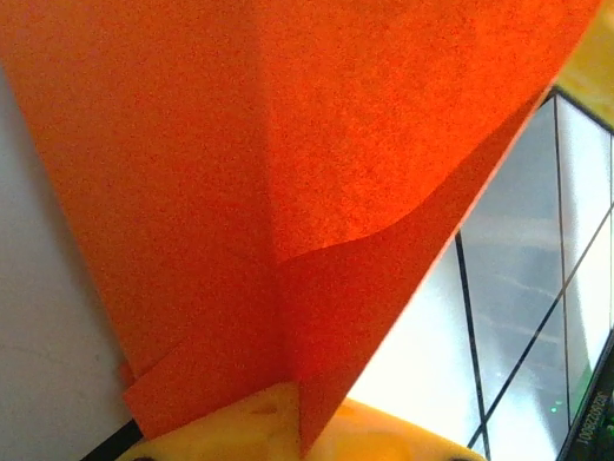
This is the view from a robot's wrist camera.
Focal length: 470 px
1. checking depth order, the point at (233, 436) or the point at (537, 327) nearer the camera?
the point at (233, 436)
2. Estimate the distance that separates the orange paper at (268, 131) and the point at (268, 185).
about 0.9 cm
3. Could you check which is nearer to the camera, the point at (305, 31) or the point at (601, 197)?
the point at (305, 31)
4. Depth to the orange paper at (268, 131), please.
about 8.1 cm
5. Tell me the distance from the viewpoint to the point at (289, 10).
about 7.9 cm
